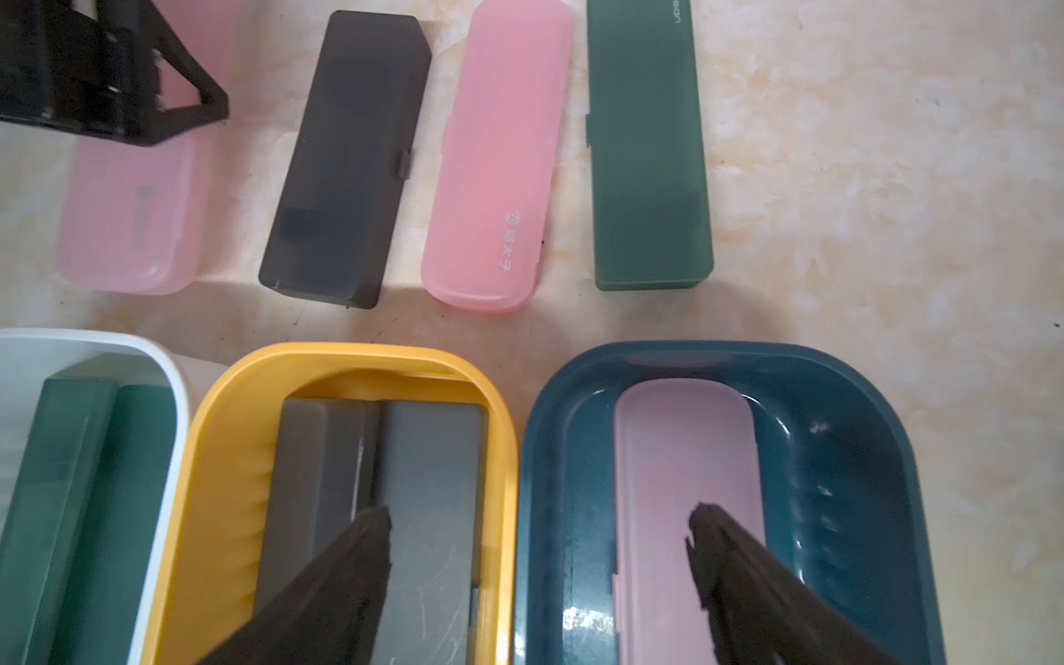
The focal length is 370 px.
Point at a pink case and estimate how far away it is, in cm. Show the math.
Location: (504, 126)
Edge pixels: (443, 143), (554, 162)
Span in pixels = √((554 - 443)² + (162 - 143)²) = 113 px
Physical span ≈ 7.9 cm
Distance = focal length × physical span / span in pixels = 370 × 7.9 / 113 = 25.9 cm
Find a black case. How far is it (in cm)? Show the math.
Location: (334, 223)
Edge pixels: (296, 143), (408, 170)
Span in pixels = √((408 - 296)² + (170 - 143)²) = 115 px
Physical span ≈ 7.8 cm
Distance = focal length × physical span / span in pixels = 370 × 7.8 / 115 = 25.1 cm
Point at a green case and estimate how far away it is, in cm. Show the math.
Location: (644, 121)
Edge pixels: (590, 146), (702, 139)
Span in pixels = √((702 - 590)² + (146 - 139)²) = 112 px
Physical span ≈ 7.1 cm
Distance = focal length × physical span / span in pixels = 370 × 7.1 / 112 = 23.5 cm
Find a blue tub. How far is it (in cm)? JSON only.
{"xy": [840, 488], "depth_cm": 18.7}
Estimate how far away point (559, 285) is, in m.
0.255
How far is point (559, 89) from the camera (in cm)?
26.6
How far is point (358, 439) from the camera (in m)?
0.199
